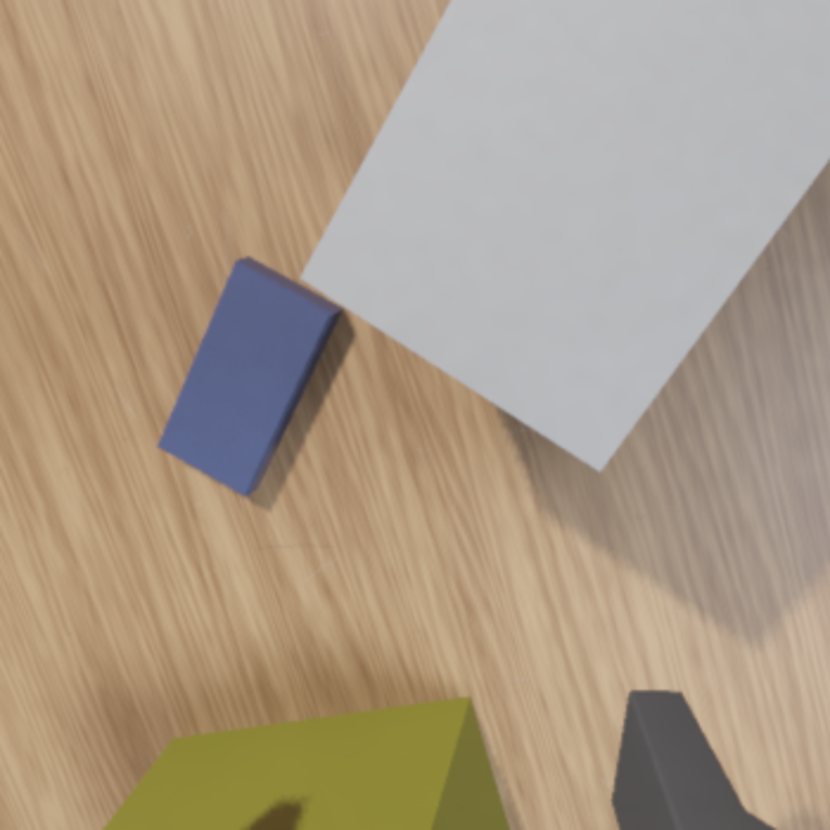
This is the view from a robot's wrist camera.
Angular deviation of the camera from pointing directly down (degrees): 20
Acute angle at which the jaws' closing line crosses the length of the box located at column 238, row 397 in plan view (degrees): 65
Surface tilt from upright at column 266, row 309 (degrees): 90
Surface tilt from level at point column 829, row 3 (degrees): 0
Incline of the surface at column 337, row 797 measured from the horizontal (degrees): 90
